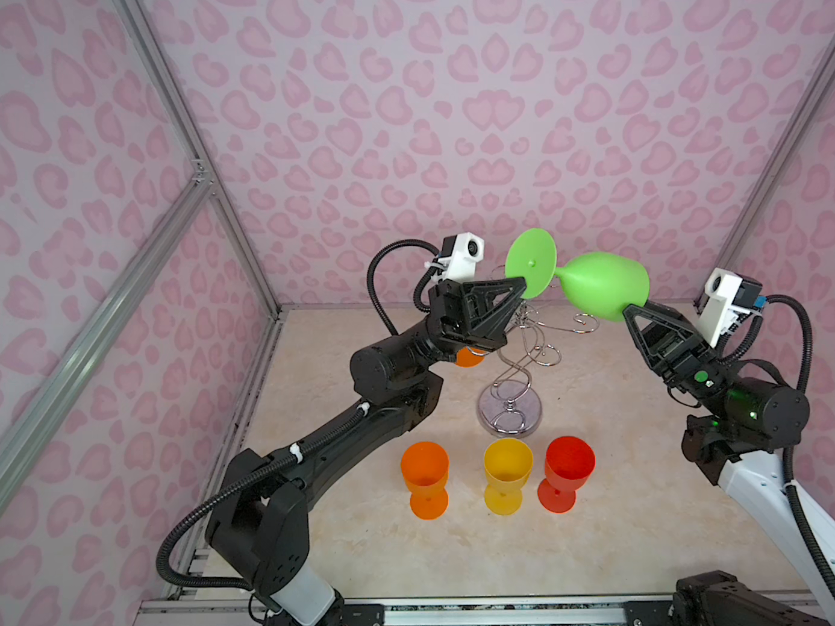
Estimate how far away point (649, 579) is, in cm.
79.8
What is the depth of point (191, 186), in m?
0.902
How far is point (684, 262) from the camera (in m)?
1.168
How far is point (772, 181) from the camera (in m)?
0.960
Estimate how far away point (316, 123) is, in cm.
89.7
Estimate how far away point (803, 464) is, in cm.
90.5
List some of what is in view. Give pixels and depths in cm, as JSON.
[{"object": "red plastic wine glass", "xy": [570, 460], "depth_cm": 79.1}, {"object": "yellow plastic wine glass", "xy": [508, 466], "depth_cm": 83.0}, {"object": "aluminium frame strut left diagonal", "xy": [10, 458], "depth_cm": 52.5}]
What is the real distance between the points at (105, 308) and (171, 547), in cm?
46.6
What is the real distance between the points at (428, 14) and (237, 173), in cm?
50.8
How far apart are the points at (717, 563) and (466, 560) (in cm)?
45.6
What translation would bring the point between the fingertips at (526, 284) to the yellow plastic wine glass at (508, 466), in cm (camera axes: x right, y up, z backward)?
1.3, -29.0, -34.1
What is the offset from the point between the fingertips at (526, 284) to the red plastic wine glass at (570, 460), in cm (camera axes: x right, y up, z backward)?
11.8, -27.0, -30.3
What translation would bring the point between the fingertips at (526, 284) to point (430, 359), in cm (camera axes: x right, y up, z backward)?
-11.0, -8.5, -7.8
